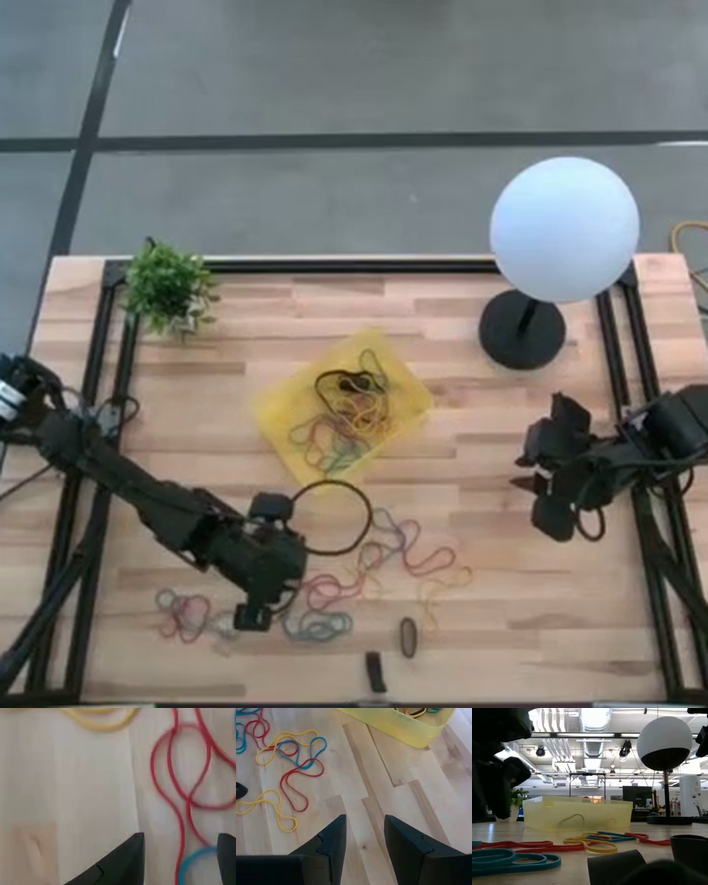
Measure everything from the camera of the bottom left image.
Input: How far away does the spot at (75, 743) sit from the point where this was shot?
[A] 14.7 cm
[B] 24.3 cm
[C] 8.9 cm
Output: [A] 14.7 cm
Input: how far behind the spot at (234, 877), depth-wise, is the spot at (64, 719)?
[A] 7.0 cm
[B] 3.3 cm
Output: [A] 7.0 cm
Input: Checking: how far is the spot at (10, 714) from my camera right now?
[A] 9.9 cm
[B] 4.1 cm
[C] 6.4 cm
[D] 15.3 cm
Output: [D] 15.3 cm
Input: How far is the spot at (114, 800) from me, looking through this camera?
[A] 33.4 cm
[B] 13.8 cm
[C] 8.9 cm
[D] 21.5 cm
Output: [B] 13.8 cm
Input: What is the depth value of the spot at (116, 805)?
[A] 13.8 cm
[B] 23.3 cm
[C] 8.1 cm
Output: [A] 13.8 cm
